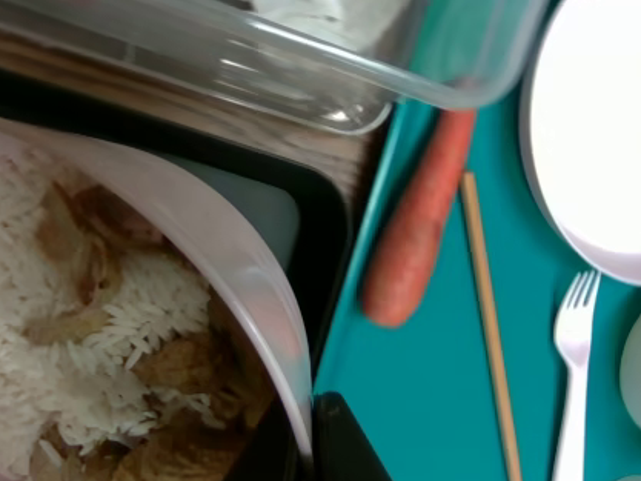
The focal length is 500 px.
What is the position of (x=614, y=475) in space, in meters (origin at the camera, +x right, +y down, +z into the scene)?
(0.190, 0.152, 0.326)

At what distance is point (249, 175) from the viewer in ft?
0.755

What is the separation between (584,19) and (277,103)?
16.8cm

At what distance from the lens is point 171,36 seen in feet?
0.647

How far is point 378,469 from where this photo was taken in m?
0.064

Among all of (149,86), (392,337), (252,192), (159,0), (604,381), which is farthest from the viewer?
(604,381)

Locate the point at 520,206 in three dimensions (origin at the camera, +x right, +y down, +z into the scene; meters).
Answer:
(0.110, -0.019, 0.278)

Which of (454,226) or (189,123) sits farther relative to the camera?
(454,226)

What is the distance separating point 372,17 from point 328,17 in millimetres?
19

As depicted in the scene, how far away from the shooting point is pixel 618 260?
0.290 meters

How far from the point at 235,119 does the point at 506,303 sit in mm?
179

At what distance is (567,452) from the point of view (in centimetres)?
30.2

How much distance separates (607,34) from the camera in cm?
26.5

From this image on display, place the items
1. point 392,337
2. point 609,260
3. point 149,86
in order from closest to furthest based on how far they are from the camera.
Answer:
1. point 149,86
2. point 392,337
3. point 609,260

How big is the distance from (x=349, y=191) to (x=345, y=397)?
0.349ft

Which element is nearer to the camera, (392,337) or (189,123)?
(189,123)

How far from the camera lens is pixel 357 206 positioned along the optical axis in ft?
0.825

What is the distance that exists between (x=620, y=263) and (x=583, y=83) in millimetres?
105

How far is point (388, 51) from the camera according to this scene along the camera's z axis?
217mm

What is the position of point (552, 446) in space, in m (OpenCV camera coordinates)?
(0.141, 0.126, 0.307)

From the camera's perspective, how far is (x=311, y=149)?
0.240 m

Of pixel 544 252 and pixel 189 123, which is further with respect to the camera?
pixel 544 252

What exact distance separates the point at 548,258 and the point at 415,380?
0.103 meters
